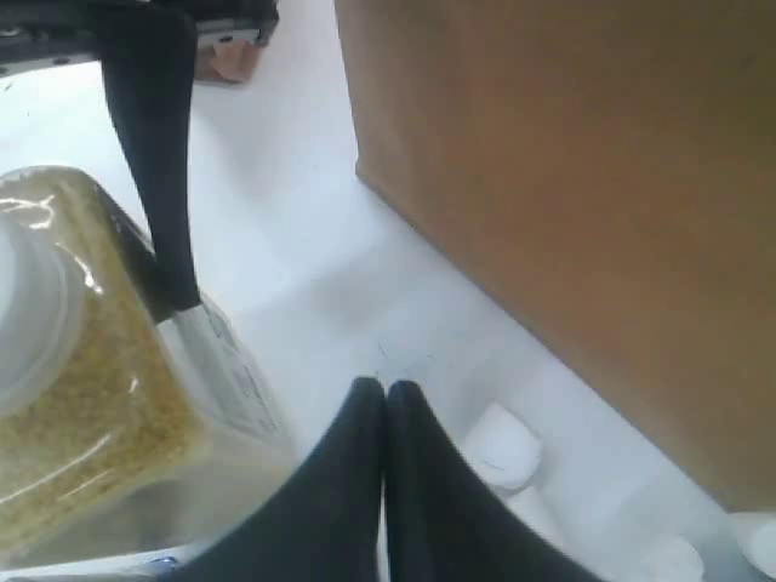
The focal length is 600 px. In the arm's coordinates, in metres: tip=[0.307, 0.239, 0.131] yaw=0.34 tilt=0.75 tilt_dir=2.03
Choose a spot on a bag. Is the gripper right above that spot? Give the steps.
Bag: pixel (570, 182)
Going straight down, the gripper lands at: (410, 465)
Gap right in the image: about 0.044 m
Gap up in the image: about 0.060 m
Image right, in the arm's axes = (cos(yaw), sin(yaw)) = (cos(0.34), sin(0.34)) = (0.943, 0.333)
Image up, in the arm's axes = (-sin(yaw), cos(yaw)) = (-0.333, 0.943)
Move = gap right * image right + gap up * image up = 0.044 * (0.943, 0.333) + 0.060 * (-0.333, 0.943) = (0.022, 0.071) m
Goal = tip + move = (0.307, 0.239) + (0.022, 0.071) = (0.329, 0.310) m
Distance to move = sqrt(0.022^2 + 0.071^2) = 0.074 m
Lined up (within 0.02 m)? 0.074 >= 0.02, so no
